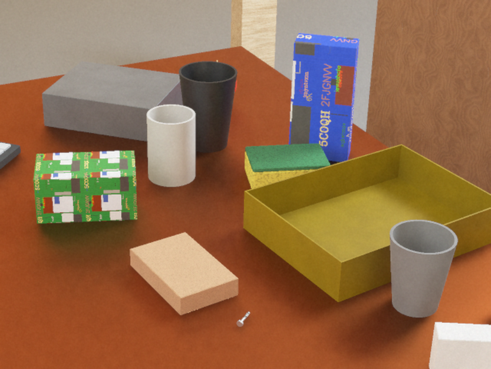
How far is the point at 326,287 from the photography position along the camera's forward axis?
1146 millimetres

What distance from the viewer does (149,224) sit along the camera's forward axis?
127.4 centimetres

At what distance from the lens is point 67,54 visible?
366.0 centimetres

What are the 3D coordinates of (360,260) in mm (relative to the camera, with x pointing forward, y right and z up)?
(1124, 129, -85)

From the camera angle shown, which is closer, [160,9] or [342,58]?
[342,58]

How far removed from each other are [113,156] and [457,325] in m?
0.52

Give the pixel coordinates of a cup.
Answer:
(420,269)

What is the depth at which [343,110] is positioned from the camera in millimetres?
1405

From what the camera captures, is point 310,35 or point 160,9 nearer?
point 310,35

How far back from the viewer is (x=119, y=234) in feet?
4.10

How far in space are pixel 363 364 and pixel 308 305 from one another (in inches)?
4.50

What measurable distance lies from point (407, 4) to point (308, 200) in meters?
0.71

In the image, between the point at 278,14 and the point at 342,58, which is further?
the point at 278,14

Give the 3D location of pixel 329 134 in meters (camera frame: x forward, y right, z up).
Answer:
(1.426, 0.119, 0.070)

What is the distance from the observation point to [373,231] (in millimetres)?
1267

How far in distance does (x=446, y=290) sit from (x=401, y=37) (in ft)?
2.86

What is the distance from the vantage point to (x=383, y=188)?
1.37 meters

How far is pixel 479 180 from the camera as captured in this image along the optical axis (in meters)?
1.80
